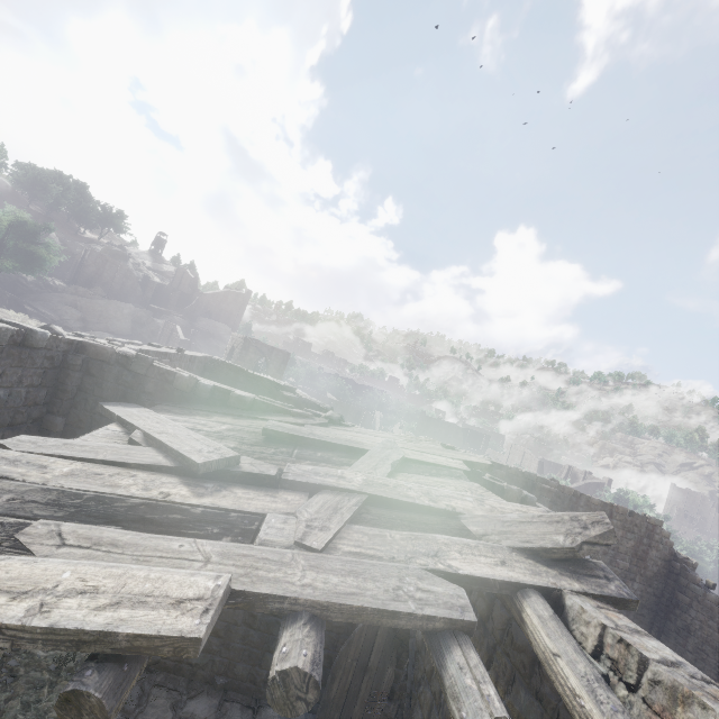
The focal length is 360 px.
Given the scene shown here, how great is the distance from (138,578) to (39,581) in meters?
0.72

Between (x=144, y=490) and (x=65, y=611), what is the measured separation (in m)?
2.16

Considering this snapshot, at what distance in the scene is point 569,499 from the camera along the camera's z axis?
20.2 meters

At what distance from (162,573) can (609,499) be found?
81.9 metres

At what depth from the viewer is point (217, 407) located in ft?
29.4

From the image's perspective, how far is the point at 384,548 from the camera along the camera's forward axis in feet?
14.0

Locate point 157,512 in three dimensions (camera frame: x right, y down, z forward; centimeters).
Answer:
(-240, 182, 428)

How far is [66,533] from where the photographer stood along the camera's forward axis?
3.61m

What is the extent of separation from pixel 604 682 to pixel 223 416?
7721 millimetres

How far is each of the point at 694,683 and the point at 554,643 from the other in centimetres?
100

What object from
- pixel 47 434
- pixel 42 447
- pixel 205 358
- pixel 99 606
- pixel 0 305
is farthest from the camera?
pixel 0 305

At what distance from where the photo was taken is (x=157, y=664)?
8.66 meters

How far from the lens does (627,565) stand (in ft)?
66.8

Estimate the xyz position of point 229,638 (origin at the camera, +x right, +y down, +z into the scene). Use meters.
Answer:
(-3.18, 6.83, 8.80)

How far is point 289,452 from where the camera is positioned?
6.92 meters

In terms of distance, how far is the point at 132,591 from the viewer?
285cm

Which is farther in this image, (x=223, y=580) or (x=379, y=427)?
(x=379, y=427)

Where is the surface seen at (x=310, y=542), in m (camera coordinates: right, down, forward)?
(-0.55, 2.06, 4.05)

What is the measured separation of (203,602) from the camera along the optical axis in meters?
2.82

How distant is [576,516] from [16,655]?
37.3 ft

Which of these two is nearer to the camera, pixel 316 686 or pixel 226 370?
pixel 316 686

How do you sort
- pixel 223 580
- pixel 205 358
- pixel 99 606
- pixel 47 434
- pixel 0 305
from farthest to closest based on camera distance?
1. pixel 0 305
2. pixel 205 358
3. pixel 47 434
4. pixel 223 580
5. pixel 99 606

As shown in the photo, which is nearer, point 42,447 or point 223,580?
point 223,580
